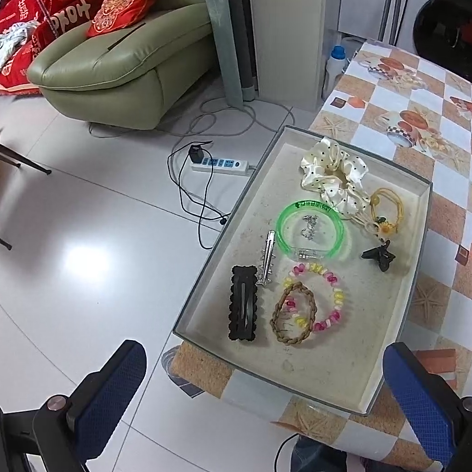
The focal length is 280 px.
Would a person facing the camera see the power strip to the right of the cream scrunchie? yes
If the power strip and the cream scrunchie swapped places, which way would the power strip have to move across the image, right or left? right
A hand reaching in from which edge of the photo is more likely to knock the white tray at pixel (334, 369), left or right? right
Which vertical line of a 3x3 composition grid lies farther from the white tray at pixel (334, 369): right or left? left
